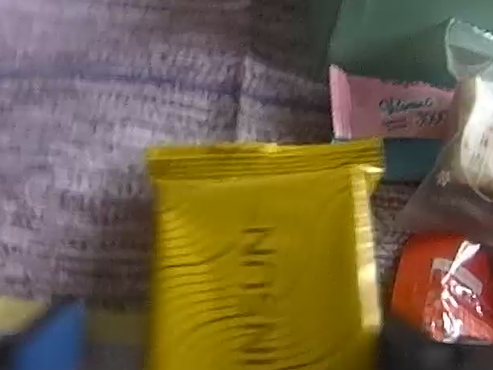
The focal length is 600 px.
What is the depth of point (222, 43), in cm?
22.2
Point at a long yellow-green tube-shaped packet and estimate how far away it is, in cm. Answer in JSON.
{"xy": [263, 286], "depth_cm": 14.4}
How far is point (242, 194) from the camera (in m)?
0.16
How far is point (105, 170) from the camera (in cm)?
18.9
